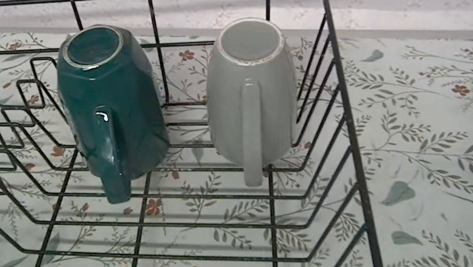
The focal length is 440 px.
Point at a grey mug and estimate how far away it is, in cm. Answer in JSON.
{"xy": [253, 95], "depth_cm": 32.7}
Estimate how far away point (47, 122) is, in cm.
49.1
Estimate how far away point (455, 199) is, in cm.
37.2
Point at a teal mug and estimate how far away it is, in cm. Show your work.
Location: (106, 86)
Opposite edges: (87, 28), (138, 177)
Span in pixels = sqrt((138 - 87)^2 + (177 - 28)^2) = 157 px
Real span: about 12.6 cm
Depth = focal length * real span / span in pixels = 440 * 12.6 / 157 = 35.3 cm
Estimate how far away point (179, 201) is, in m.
0.402
